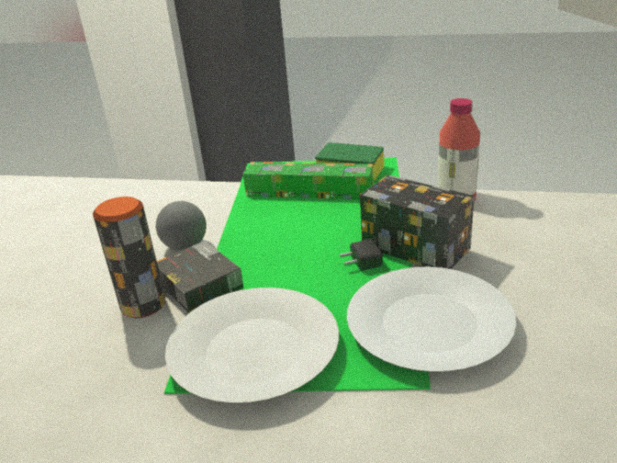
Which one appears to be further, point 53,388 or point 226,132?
point 226,132

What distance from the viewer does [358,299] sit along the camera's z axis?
0.676 metres

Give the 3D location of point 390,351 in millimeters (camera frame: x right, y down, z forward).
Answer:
(81, 119, 603)

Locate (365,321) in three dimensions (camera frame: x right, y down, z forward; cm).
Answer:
(6.1, 9.5, 64.8)

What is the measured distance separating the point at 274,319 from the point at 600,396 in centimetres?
33.2

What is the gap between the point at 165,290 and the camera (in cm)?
74.5

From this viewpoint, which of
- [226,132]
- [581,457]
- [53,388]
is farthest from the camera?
[226,132]

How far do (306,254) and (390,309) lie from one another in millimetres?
163

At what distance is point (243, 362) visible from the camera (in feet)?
2.030

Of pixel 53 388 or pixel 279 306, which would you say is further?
pixel 279 306

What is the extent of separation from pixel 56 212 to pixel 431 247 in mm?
589

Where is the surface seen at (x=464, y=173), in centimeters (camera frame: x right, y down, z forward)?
(21.8, -8.2, 85.2)

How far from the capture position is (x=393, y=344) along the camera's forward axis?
620mm

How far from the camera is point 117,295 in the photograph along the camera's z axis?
0.698m

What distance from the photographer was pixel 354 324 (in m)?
0.639

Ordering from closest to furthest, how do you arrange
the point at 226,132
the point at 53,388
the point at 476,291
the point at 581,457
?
the point at 581,457 < the point at 53,388 < the point at 476,291 < the point at 226,132

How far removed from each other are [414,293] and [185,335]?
25.8cm

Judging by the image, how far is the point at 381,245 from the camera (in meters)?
0.776

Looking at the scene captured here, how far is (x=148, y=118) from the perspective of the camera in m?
2.289

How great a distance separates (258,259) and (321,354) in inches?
8.67

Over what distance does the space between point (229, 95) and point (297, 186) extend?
1407 millimetres

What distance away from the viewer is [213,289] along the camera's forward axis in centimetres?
71.2
